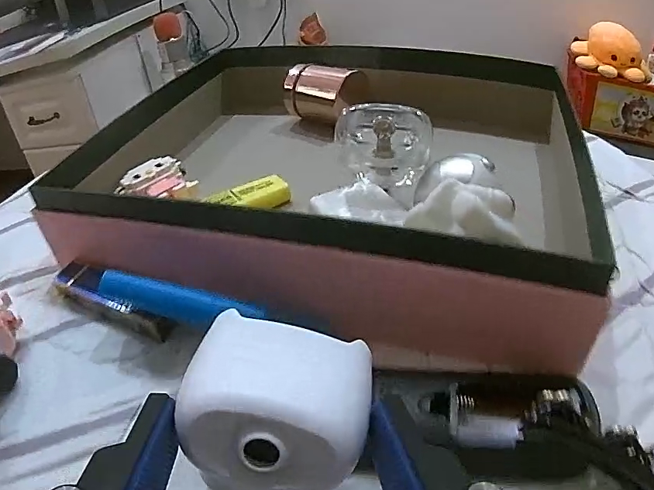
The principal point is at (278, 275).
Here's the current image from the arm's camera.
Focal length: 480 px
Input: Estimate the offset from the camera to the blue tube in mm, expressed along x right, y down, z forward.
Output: (-39, 5, 188)
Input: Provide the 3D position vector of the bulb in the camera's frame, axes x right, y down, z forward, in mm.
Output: (78, 47, 141)
